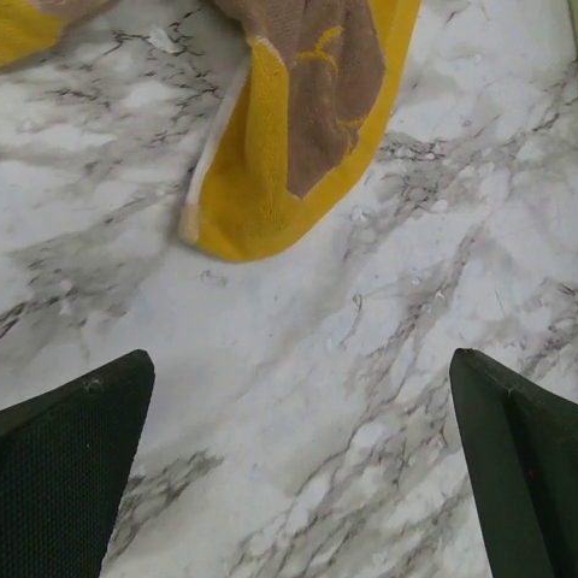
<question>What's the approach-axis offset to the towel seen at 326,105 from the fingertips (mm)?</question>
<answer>Around 144 mm forward.</answer>
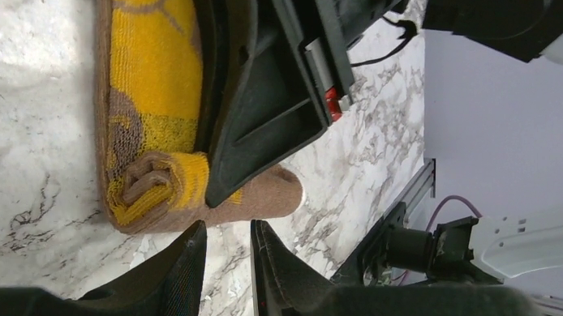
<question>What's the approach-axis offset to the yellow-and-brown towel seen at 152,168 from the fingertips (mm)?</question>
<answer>Around 35 mm forward.</answer>
